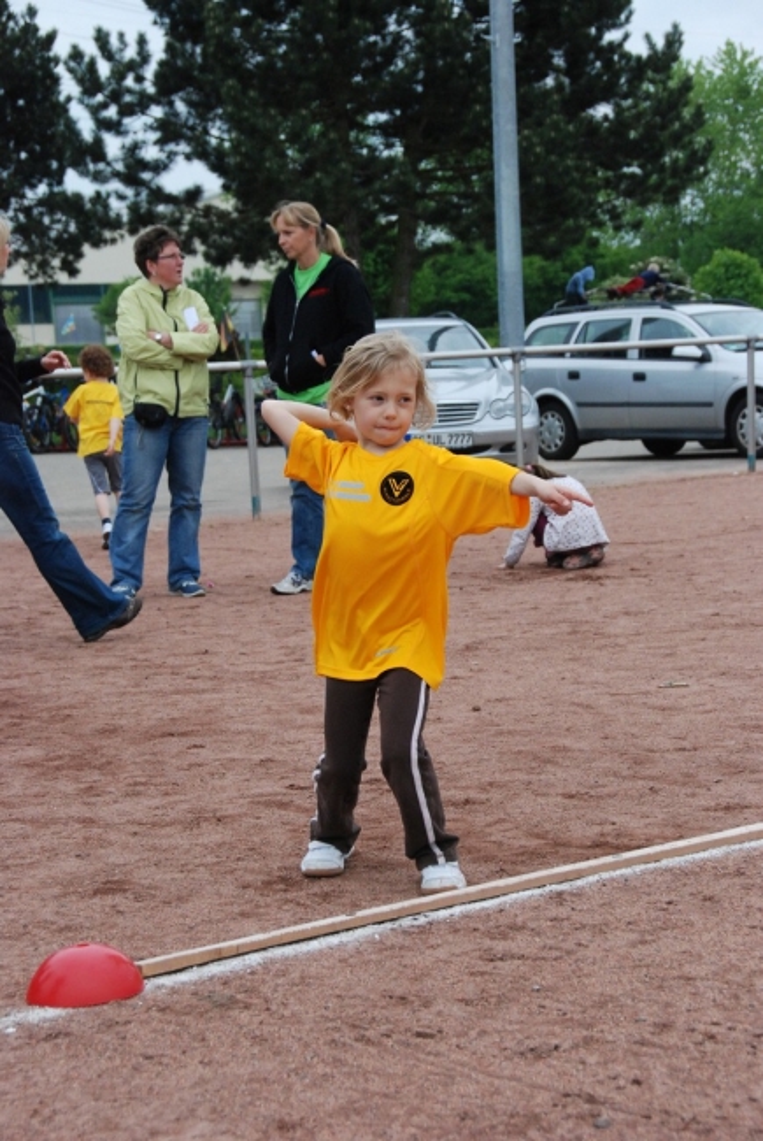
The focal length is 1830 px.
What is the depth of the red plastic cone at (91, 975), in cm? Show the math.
Edge pixels: (29, 982), (143, 981)
Physical size ≈ 23.2 cm
Size in the image = √((143 − 29)² + (982 − 981)²) = 114 px
Depth = focal length × physical size / size in the image = 1830 × 23.2 / 114 = 372.4 cm
